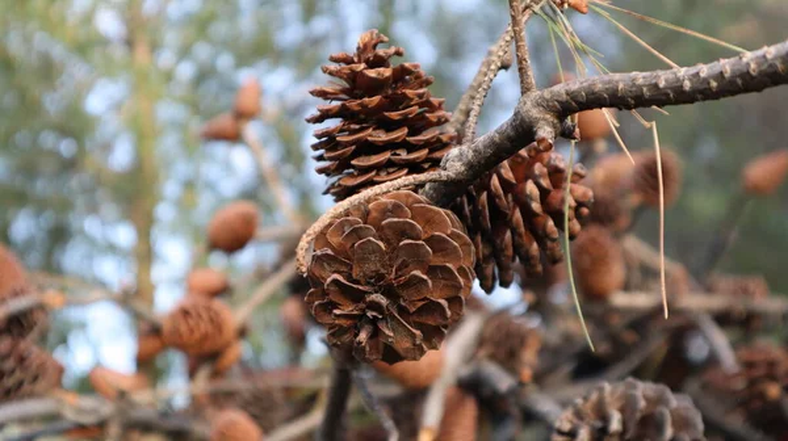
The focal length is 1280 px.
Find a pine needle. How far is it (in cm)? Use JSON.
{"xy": [569, 251], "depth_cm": 42.7}
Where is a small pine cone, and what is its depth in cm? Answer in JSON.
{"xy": [390, 277], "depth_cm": 41.9}
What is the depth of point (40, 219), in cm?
106.7
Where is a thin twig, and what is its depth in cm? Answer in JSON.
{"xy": [269, 173], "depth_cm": 94.7}
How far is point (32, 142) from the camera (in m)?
1.040
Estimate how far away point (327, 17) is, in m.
1.131
